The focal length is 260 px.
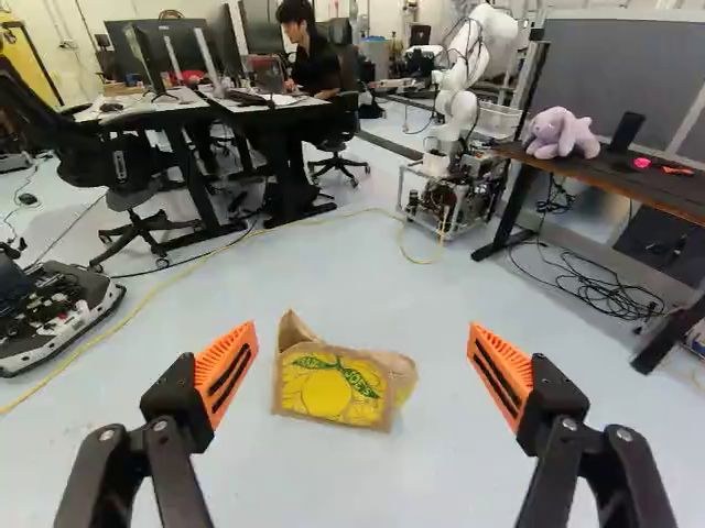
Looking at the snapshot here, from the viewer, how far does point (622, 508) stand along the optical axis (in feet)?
0.259

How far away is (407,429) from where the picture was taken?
88.6 cm

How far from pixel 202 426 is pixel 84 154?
1684 millimetres

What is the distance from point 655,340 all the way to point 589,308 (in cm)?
28.1

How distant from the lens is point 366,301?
52.39 inches

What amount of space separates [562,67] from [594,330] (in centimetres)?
129.8

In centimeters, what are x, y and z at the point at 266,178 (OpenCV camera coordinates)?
(-95.1, -95.7, 258.0)

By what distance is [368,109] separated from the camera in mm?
4494

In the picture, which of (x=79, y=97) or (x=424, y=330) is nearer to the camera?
(x=424, y=330)

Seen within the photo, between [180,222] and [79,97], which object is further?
[79,97]

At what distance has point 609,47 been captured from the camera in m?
1.108

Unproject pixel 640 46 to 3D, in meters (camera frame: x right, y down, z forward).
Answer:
(1.173, -0.971, 1.025)

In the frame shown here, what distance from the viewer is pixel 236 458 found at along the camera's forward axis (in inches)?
33.03

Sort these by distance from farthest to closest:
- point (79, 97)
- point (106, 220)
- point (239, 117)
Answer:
point (79, 97) → point (106, 220) → point (239, 117)

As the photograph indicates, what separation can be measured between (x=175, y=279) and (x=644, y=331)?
7.651ft

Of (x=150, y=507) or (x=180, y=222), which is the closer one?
(x=150, y=507)

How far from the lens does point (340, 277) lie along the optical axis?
1.474 meters

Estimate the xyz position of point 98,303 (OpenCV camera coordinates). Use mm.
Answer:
(-1223, 125, 1193)

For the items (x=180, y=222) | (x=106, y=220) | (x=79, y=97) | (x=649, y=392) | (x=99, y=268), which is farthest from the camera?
(x=79, y=97)

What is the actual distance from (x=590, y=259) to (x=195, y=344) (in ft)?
6.998

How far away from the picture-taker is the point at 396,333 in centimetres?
118.7

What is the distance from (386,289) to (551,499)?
1.313m

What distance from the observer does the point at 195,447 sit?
0.115 meters
